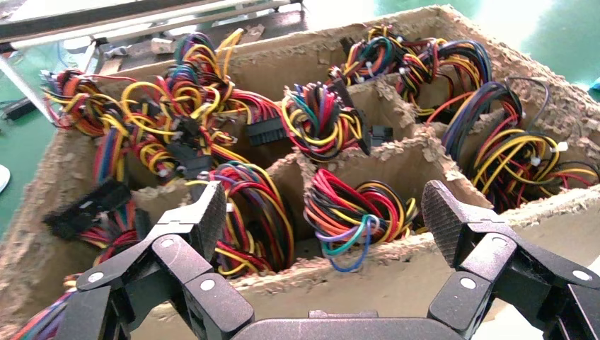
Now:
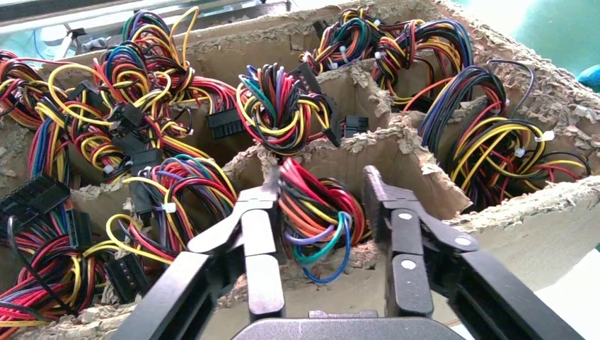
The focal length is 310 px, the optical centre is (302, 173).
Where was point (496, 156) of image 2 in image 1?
[513, 165]
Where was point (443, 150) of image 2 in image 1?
[464, 158]
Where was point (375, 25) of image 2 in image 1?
[398, 41]
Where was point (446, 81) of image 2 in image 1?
[466, 96]
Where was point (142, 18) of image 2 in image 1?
[193, 39]
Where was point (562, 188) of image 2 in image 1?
[575, 193]
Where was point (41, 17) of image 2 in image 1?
[71, 29]
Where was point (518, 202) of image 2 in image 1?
[535, 205]
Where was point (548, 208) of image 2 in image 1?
[562, 211]
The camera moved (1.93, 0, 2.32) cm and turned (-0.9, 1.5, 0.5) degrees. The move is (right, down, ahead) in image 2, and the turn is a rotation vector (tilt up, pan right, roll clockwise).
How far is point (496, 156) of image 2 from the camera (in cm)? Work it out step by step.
In image 1: (513, 165)
Lens distortion: small
With the camera's turn undone = (513, 165) rotated by (0.9, -1.5, -0.5) degrees = (501, 159)
Disparity in x = 501 - 496 = 5 px, too small to triangulate
Depth by eye: about 21.9 cm
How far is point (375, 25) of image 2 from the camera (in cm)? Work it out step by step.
In image 1: (398, 41)
Lens distortion: small
With the camera's turn undone = (398, 41) rotated by (0.9, -1.5, -0.5) degrees = (389, 35)
Disparity in x = 389 - 375 = 14 px
Pixels from centre = 389 - 302 = 87 px
Depth = (focal length * move right - pixels from centre * move ahead) / disparity = (310 * 1.93 - 87 * 2.32) / 14 = (598.3 - 201.84) / 14 = 396.46 / 14 = 28.3 cm
